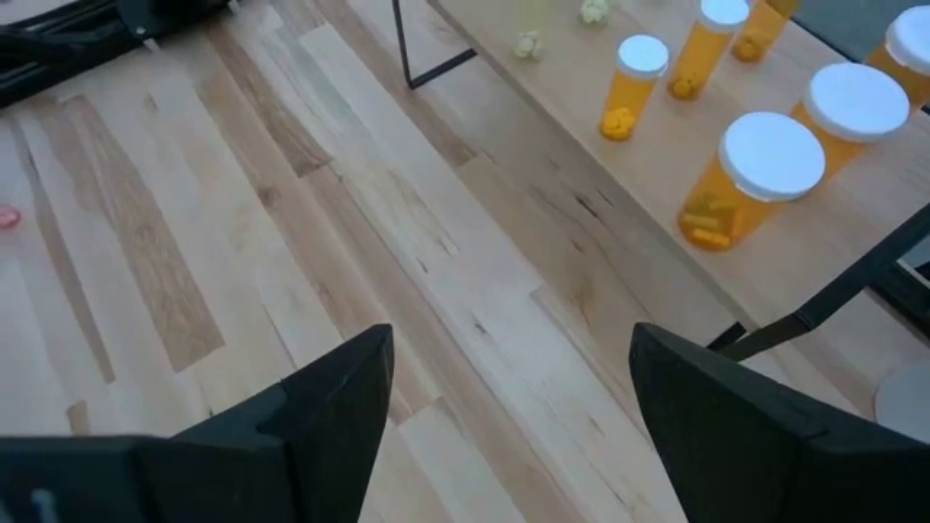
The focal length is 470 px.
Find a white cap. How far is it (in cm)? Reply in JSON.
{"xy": [773, 159], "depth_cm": 21.2}
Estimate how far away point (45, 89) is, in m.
0.538
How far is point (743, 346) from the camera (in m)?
0.269
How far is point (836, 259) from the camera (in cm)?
26.5
